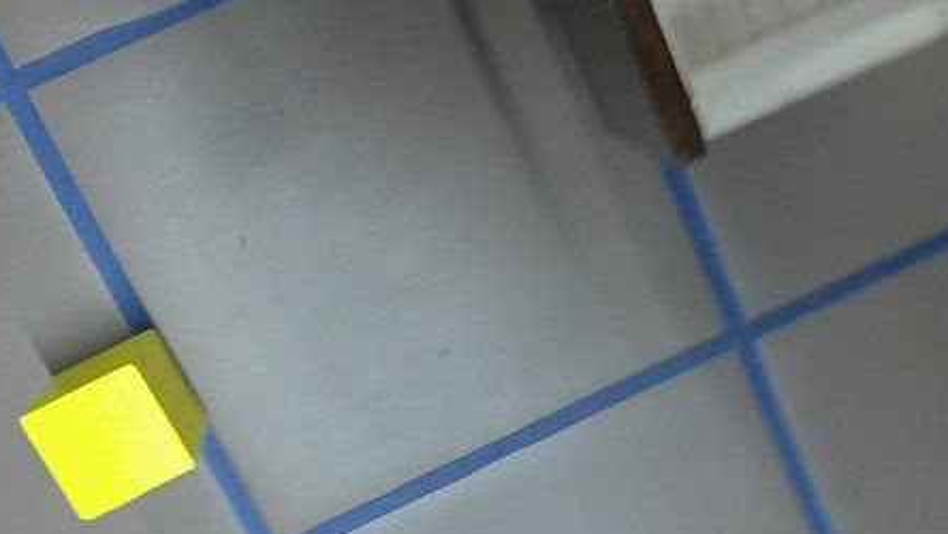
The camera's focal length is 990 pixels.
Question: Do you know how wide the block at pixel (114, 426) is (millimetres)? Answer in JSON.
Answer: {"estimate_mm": 67}

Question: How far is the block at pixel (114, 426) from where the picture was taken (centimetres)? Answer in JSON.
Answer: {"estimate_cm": 38.5}

